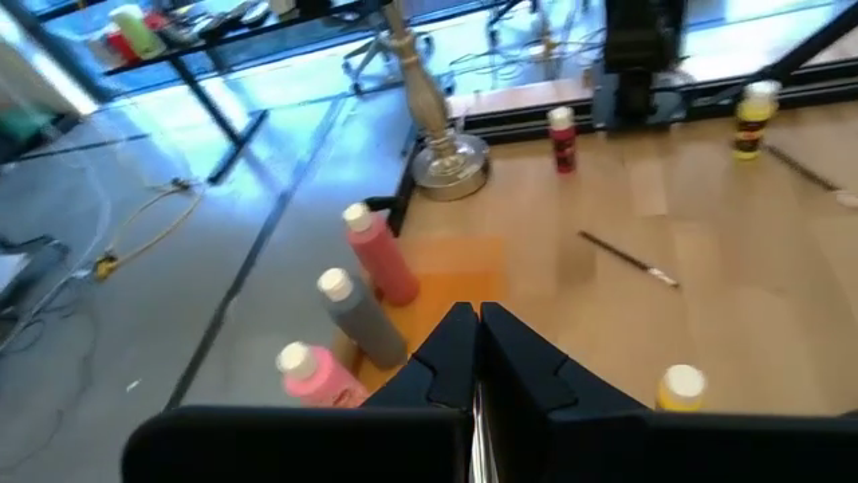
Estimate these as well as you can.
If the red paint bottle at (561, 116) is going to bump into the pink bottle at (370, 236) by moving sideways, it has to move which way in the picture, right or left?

Left

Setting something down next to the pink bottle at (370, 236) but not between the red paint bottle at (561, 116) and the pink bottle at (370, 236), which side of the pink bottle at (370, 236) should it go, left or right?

Left

